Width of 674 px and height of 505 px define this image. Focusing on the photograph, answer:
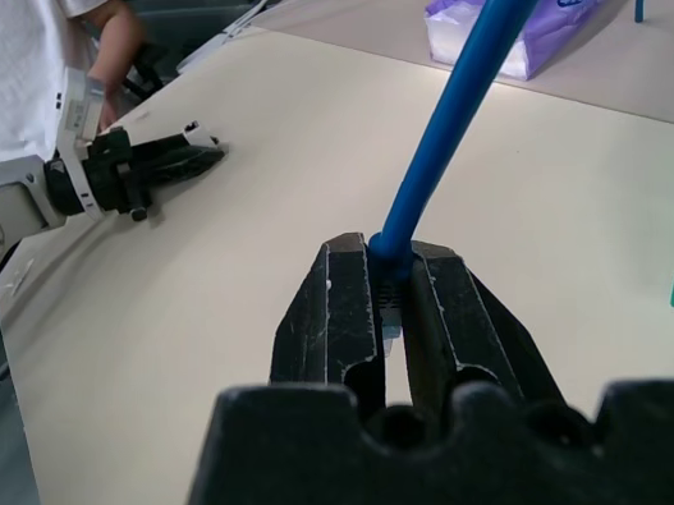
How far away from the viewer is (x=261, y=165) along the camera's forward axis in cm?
43.6

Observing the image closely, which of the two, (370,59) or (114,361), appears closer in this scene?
(114,361)

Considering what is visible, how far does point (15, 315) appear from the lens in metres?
0.44

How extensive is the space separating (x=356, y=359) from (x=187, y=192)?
1.389 ft

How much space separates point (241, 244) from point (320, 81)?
213mm

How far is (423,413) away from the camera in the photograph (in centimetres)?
6.2

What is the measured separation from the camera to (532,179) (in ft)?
0.96

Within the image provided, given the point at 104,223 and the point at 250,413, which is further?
the point at 104,223

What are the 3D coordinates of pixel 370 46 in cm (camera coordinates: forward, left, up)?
(50.2, -3.3, 20.8)

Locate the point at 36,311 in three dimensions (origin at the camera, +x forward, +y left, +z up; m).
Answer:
(0.432, 0.257, -0.050)

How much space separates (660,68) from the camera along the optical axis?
1.023 ft

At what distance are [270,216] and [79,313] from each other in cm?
17.3

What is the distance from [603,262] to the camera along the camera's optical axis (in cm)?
23.8

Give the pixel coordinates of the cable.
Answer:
(455, 115)

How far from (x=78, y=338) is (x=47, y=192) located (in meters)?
0.13

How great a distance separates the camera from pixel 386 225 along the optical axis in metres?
0.09

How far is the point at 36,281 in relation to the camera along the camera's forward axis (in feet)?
1.53
